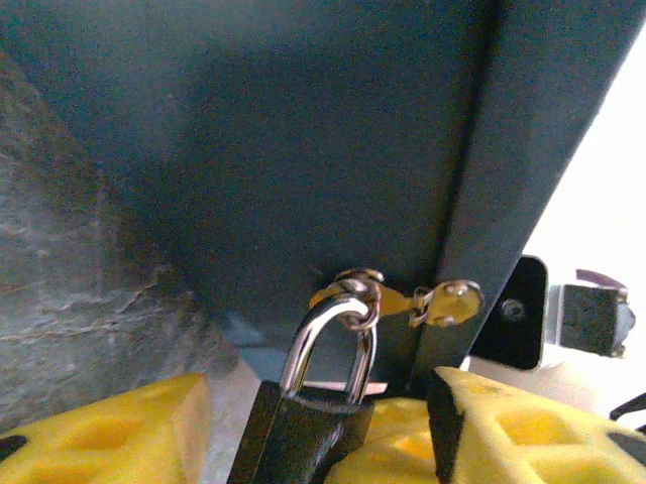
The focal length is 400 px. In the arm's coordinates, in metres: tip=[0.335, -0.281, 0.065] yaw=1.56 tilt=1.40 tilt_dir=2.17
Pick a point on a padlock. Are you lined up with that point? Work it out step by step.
Padlock: at (301, 429)
Where the gripper would land if lowered vertically: (134, 381)
Error right in the image: about -0.009 m (as if seen from straight overhead; perspective puts the point's pixel right of the landing spot)
Error up in the image: about -0.006 m
Image right, in the arm's axes = (cos(yaw), sin(yaw)) = (cos(1.56), sin(1.56)) = (0.011, 1.000)
Image up, in the arm's axes = (-sin(yaw), cos(yaw)) = (-1.000, 0.011)
Move = error right * image right + error up * image up = -0.009 * (0.011, 1.000) + (-0.006) * (-1.000, 0.011) = (0.006, -0.009) m
Target = tip + move = (0.335, -0.281) + (0.006, -0.009) = (0.341, -0.290) m
Length of the move = sqrt(0.006^2 + (-0.009)^2) = 0.011 m
Lined up (within 0.02 m)? 0.011 < 0.02, so yes
